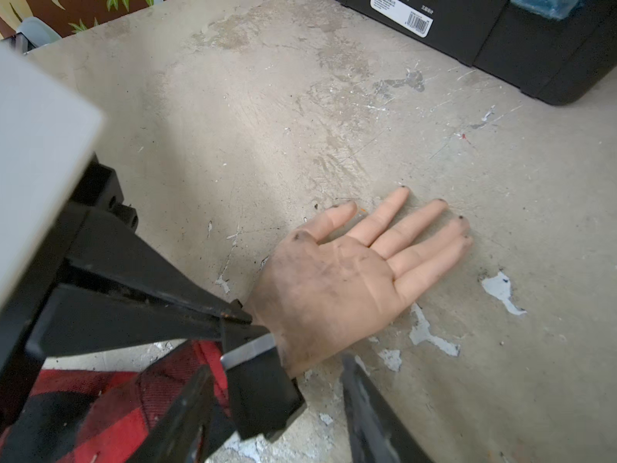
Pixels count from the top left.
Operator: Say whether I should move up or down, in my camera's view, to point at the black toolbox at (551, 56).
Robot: up
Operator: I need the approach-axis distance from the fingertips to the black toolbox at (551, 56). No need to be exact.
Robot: 22 centimetres
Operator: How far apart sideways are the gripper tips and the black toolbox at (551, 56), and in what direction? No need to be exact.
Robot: right: 25 centimetres
